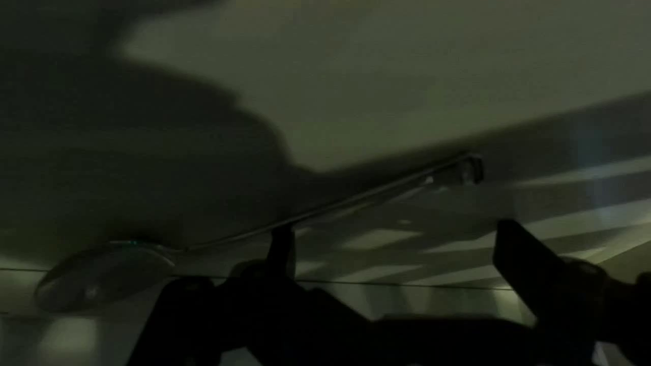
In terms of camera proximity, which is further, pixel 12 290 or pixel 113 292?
pixel 12 290

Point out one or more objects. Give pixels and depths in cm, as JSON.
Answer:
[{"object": "slender silver spoon", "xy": [259, 230], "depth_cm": 15.5}]

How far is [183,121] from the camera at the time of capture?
100 mm

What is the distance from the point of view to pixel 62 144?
0.11 m

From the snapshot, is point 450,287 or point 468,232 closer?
point 468,232

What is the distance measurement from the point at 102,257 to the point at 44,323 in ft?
0.25

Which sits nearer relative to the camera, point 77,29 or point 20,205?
point 77,29

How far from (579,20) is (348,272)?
0.523 ft

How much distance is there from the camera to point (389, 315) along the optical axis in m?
0.22

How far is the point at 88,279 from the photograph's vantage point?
161mm

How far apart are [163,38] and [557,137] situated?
0.346 ft

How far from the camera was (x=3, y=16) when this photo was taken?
7.3 centimetres

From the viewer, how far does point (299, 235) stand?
0.16m

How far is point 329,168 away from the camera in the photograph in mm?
119

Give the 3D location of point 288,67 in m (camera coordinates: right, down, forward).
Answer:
(-0.009, -0.027, 0.085)

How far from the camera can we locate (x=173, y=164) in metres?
0.12

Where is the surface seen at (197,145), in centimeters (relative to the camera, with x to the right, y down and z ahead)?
(-3.8, -1.2, 10.9)

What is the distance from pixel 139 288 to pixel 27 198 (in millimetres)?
63
